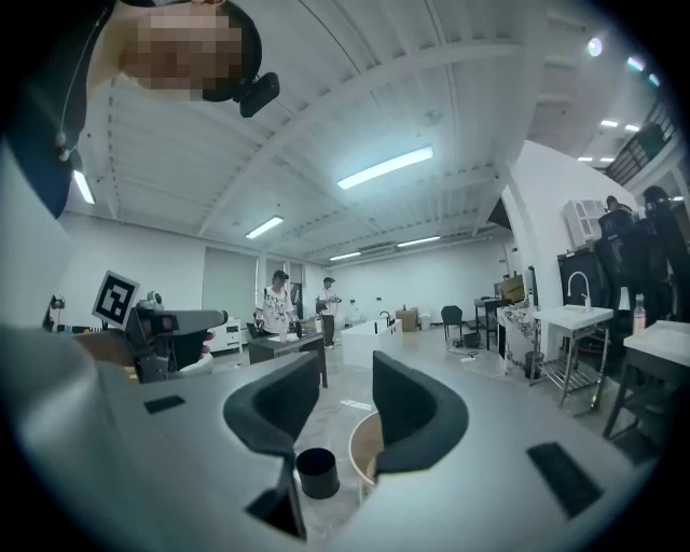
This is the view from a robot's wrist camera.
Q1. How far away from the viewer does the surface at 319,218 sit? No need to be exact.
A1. I'd say 127 in.

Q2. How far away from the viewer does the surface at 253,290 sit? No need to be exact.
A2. I'd say 156 in.

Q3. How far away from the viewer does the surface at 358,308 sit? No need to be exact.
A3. I'd say 222 in.

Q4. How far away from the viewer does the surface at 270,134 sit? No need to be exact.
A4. I'd say 50 in.

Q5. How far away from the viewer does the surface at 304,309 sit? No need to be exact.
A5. I'd say 207 in.

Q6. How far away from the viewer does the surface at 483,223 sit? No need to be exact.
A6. I'd say 122 in.

